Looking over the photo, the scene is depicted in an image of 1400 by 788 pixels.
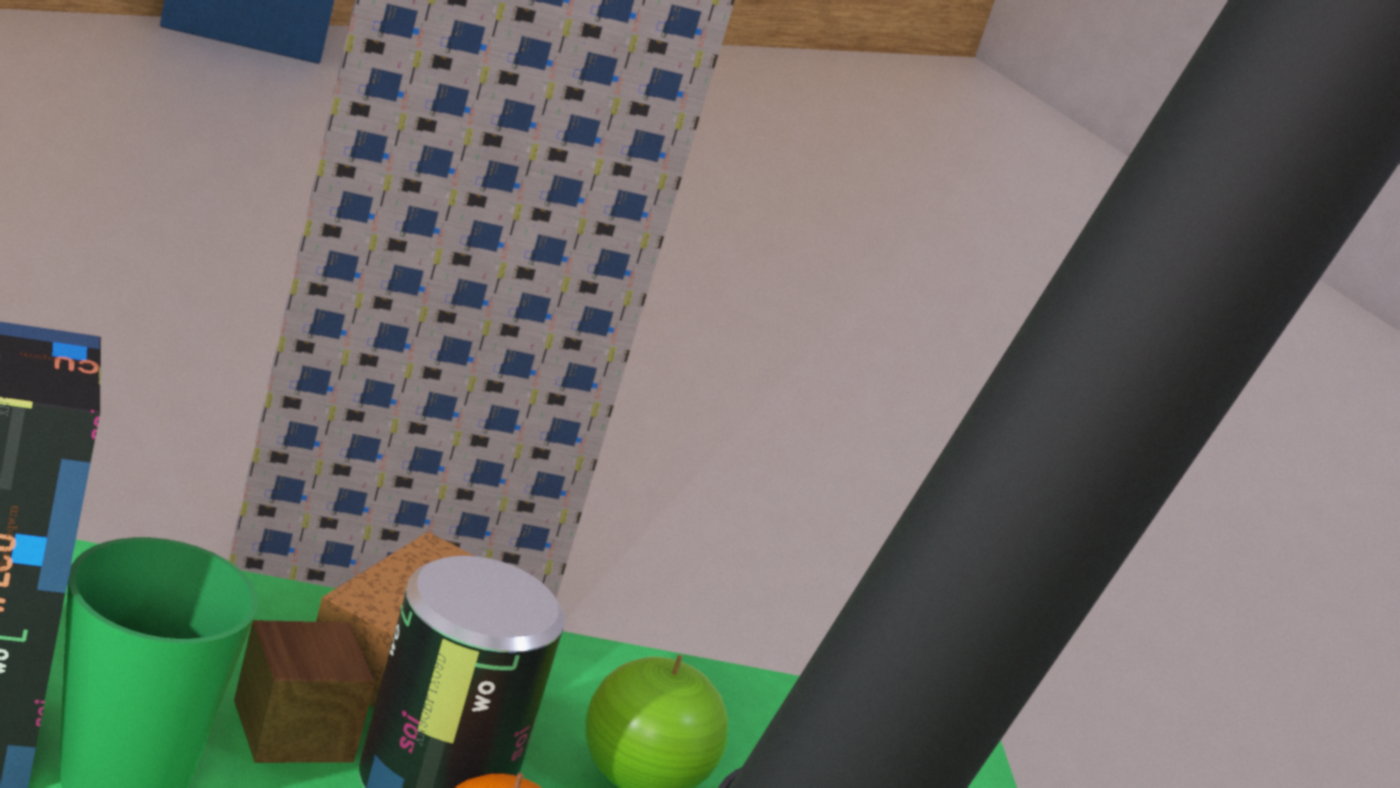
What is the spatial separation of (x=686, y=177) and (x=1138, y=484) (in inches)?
142.85

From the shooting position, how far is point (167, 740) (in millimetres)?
1034

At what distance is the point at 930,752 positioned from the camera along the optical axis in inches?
28.86

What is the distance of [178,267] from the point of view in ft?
11.16

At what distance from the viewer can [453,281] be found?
2.57 meters

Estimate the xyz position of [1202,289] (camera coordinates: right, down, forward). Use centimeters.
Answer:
(13.9, -2.9, 66.1)

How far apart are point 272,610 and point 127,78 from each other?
2.90m

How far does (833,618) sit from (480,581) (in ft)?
6.45

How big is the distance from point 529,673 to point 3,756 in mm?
231

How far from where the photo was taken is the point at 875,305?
4.00 metres

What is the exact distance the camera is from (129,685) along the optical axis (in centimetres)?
101.2

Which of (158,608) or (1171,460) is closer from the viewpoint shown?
(1171,460)

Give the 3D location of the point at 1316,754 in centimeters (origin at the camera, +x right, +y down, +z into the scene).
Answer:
(79.1, 46.3, 307.4)

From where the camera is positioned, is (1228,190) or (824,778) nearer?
(1228,190)

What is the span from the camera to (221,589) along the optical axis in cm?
106.8

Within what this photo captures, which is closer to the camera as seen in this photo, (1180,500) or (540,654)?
(540,654)

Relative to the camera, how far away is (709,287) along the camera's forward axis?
3.88 meters

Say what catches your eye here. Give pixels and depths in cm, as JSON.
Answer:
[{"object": "cube", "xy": [303, 692], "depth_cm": 110.4}]
